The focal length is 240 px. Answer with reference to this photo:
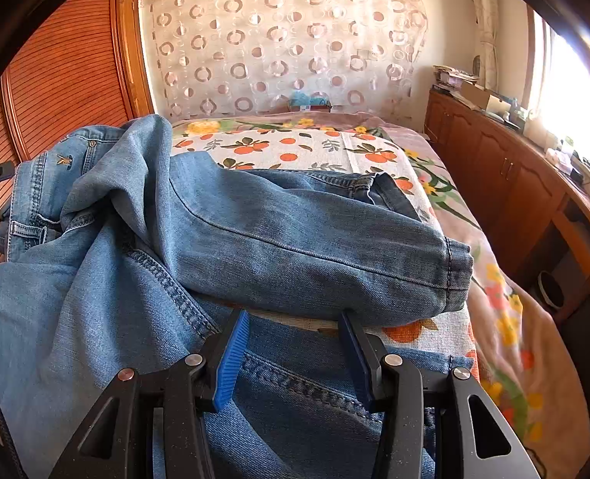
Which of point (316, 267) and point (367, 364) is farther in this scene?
point (316, 267)

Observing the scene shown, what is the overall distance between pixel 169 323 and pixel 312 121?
1.206m

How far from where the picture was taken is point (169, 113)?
175.8 cm

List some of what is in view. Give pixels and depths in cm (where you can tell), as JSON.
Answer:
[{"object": "wooden cabinet", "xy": [507, 177]}, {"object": "pants", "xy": [295, 231], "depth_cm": 13.9}, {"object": "orange-print sheet", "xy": [295, 146], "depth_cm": 29.5}]

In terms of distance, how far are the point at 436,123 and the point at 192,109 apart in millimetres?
2035

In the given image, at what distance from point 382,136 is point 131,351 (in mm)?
1197

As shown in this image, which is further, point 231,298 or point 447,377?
point 231,298

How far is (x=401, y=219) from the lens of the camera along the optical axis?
0.135 m

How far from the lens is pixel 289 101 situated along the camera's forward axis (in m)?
1.712

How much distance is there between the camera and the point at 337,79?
1562 millimetres

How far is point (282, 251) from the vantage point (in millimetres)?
129

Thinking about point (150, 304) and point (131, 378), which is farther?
point (150, 304)

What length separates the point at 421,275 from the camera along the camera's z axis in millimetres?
114

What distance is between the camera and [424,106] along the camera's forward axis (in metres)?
1.582

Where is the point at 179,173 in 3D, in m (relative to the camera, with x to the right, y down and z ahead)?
(-0.092, -0.055, 0.171)

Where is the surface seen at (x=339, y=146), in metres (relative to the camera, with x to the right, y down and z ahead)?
(0.060, -0.124, 0.298)

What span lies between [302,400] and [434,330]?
0.087 meters

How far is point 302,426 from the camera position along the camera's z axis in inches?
3.23
